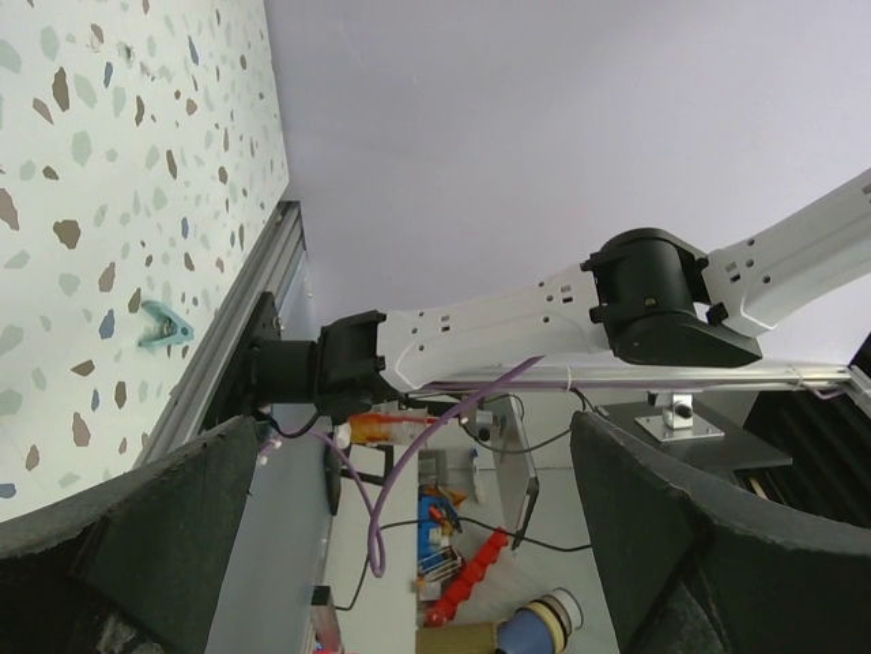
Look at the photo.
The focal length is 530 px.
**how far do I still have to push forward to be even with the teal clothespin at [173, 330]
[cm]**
16.0 centimeters

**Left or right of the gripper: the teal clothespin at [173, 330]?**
left

